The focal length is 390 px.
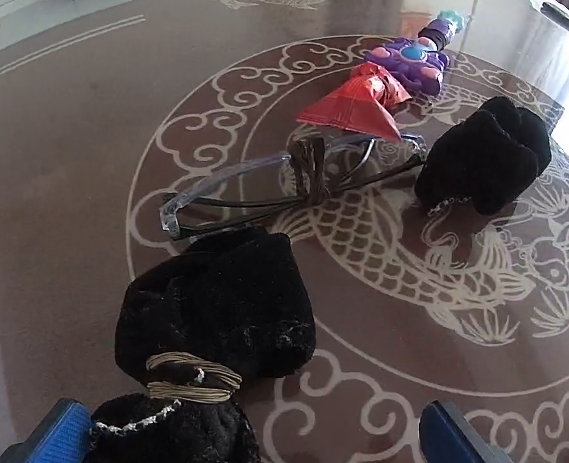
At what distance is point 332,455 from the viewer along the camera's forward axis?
11.5cm

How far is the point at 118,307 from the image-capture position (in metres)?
0.143

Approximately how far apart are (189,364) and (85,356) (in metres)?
0.062

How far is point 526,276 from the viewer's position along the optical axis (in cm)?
16.1

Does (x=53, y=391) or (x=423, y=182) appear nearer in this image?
(x=53, y=391)

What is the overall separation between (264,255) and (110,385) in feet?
0.247

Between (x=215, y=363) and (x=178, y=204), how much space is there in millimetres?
85

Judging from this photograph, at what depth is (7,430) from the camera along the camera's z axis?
0.359 ft

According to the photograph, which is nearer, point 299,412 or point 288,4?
point 299,412

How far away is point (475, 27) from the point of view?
339mm

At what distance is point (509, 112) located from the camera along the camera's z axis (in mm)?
169

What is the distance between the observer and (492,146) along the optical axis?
0.141m

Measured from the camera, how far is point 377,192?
18.4 centimetres

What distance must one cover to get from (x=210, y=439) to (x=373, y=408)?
6.4cm

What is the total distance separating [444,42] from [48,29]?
376mm

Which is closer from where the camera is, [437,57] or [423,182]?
[423,182]

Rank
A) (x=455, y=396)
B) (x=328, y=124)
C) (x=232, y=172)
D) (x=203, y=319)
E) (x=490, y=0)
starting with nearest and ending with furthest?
(x=203, y=319) → (x=455, y=396) → (x=328, y=124) → (x=232, y=172) → (x=490, y=0)

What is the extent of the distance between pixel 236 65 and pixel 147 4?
0.588 ft

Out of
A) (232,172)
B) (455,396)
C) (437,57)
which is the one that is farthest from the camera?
(437,57)

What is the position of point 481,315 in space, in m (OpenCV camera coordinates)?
(0.084, 0.033, 0.149)

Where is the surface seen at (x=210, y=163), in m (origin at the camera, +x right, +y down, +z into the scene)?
(-0.036, -0.034, 0.191)

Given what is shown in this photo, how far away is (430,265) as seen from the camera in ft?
0.530

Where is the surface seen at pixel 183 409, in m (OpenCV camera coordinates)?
(-0.025, 0.044, 0.089)
